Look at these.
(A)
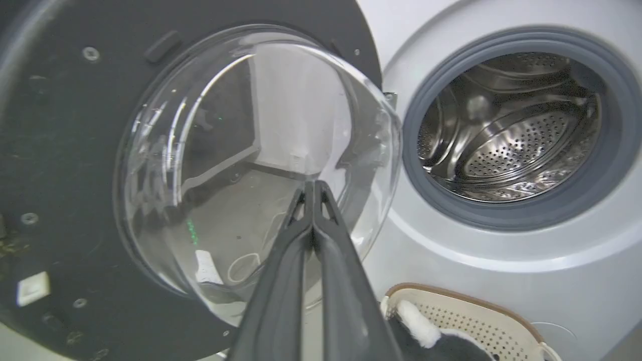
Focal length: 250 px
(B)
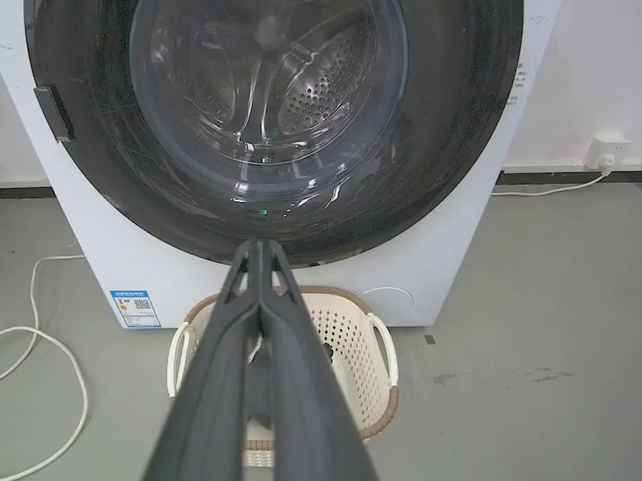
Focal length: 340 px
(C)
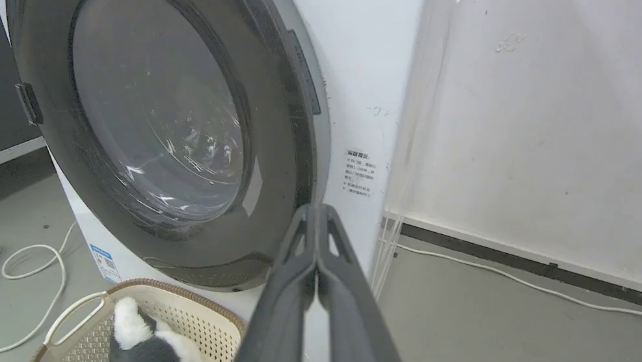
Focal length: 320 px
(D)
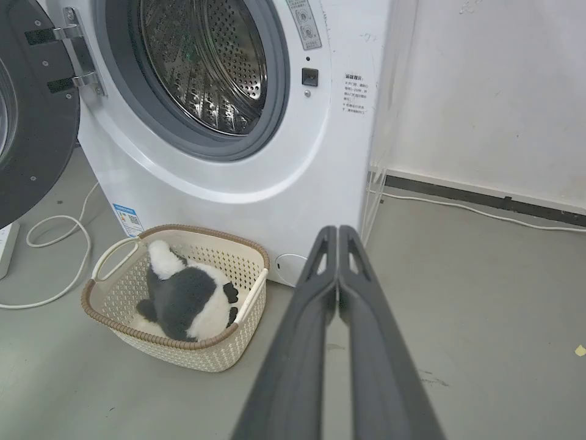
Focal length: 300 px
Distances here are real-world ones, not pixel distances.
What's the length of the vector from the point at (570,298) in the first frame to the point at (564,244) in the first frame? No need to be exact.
About 113 mm.
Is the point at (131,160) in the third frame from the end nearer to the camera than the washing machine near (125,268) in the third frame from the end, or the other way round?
The point at (131,160) in the third frame from the end.
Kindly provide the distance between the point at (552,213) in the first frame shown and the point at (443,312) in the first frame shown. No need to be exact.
About 295 mm.
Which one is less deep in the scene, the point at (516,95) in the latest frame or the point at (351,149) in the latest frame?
The point at (351,149) in the latest frame.
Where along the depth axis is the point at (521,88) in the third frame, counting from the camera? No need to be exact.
About 685 mm.
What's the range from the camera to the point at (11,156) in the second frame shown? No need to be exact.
About 909 mm.
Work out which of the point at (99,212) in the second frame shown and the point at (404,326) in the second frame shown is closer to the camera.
The point at (99,212) in the second frame shown.
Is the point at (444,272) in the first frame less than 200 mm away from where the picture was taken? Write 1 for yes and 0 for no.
0
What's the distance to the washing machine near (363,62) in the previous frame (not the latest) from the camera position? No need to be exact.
About 267 mm.
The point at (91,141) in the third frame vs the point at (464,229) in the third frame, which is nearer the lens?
The point at (91,141) in the third frame.
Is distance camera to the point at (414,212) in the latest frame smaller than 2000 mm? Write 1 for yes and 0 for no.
1
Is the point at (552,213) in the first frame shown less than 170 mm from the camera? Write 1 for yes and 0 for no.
0
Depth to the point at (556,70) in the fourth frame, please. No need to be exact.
About 635 mm.
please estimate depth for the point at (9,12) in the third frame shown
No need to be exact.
About 387 mm.
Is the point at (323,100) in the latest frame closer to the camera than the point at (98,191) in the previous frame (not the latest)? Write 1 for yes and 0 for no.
1
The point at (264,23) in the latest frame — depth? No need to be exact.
About 376 mm.
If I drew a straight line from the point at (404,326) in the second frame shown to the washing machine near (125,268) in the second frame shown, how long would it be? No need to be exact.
About 535 mm.
